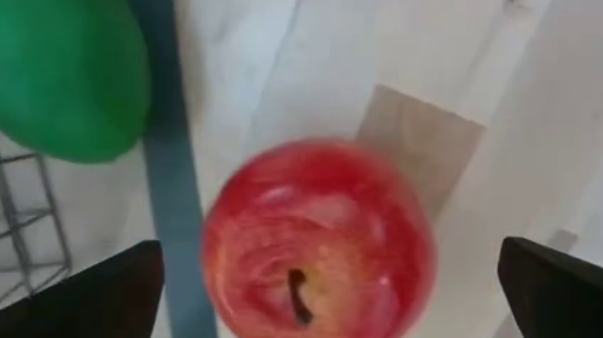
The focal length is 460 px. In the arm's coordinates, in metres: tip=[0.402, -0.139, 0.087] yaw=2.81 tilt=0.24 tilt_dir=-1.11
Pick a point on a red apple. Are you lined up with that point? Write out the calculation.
Red apple: pixel (317, 254)
Spot straight below the gripper: (338, 230)
Error right in the picture ≈ -0.006 m
Error up in the picture ≈ -0.007 m
Picture right, in the arm's axes = (cos(yaw), sin(yaw)) = (cos(2.81), sin(2.81)) = (-0.946, 0.326)
Picture up, in the arm's axes = (-sin(yaw), cos(yaw)) = (-0.326, -0.946)
Move = error right × picture right + error up × picture up = -0.006 × (-0.946, 0.326) + (-0.007) × (-0.326, -0.946) = (0.008, 0.005) m
Goal = tip + move = (0.402, -0.139) + (0.008, 0.005) = (0.410, -0.134) m
Distance to move = √(0.008² + 0.005²) = 0.009 m
Lined up (within 0.02 m)? 0.009 < 0.02, so yes
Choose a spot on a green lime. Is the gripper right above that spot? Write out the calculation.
Green lime: pixel (44, 41)
Spot straight below the gripper: (338, 230)
Error right in the picture ≈ -0.095 m
Error up in the picture ≈ 0.057 m
Picture right, in the arm's axes = (cos(yaw), sin(yaw)) = (cos(2.81), sin(2.81)) = (-0.946, 0.326)
Picture up, in the arm's axes = (-sin(yaw), cos(yaw)) = (-0.326, -0.946)
Move = error right × picture right + error up × picture up = -0.095 × (-0.946, 0.326) + 0.057 × (-0.326, -0.946) = (0.071, -0.085) m
Goal = tip + move = (0.402, -0.139) + (0.071, -0.085) = (0.473, -0.224) m
Distance to move = √(0.071² + (-0.085)²) = 0.111 m
Lined up (within 0.02 m)? 0.111 ≥ 0.02, so no
